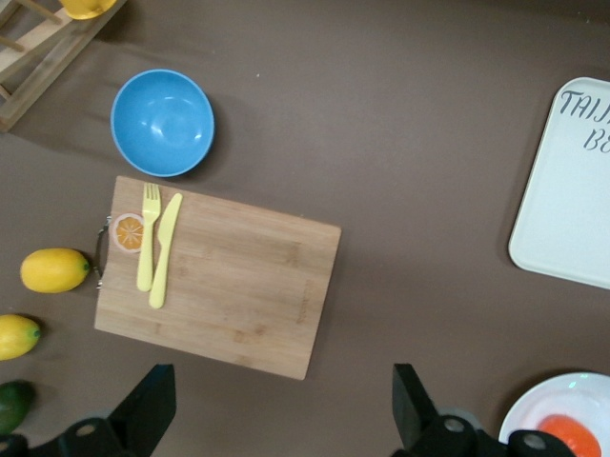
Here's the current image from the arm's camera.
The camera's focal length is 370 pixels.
Question: From the wrist cam's point of view, where is the orange located at (128, 226) relative to the gripper's aim, horizontally and vertically, in m? A rough figure will do. Digits only. Positive means right and up.
Answer: [-0.25, 0.04]

Question: Approach-axis distance from fingertips to the orange located at (128, 226), please. [m] A rough figure will do. Digits only.
Answer: 0.37

